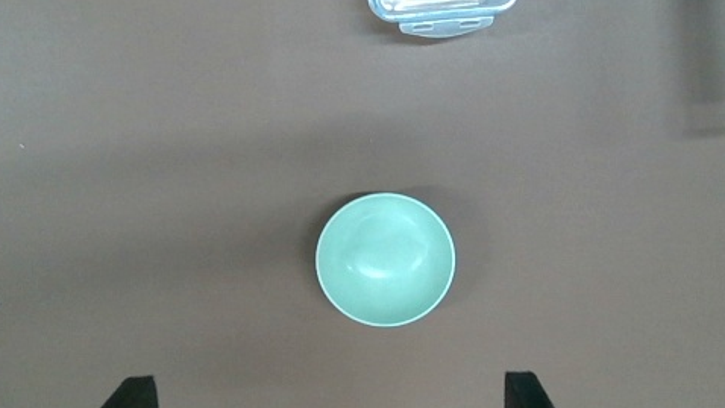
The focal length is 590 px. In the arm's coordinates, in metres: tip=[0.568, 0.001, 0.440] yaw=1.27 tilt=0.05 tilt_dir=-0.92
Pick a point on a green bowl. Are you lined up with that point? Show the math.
Green bowl: pixel (386, 251)
Going straight down, the gripper lands at: (369, 160)
Error right in the image ≈ 0.016 m
Error up in the image ≈ -0.092 m
Image right, in the arm's axes = (cos(yaw), sin(yaw)) = (cos(1.27), sin(1.27)) = (0.296, 0.955)
Image up, in the arm's axes = (-sin(yaw), cos(yaw)) = (-0.955, 0.296)
Move = error right · image right + error up · image up = 0.016 · (0.296, 0.955) + (-0.092) · (-0.955, 0.296) = (0.093, -0.012) m
Target = tip + move = (0.568, 0.001) + (0.093, -0.012) = (0.661, -0.011) m
Distance to move = √(0.093² + (-0.012)²) = 0.094 m
Lined up (within 0.02 m)? 0.094 ≥ 0.02, so no
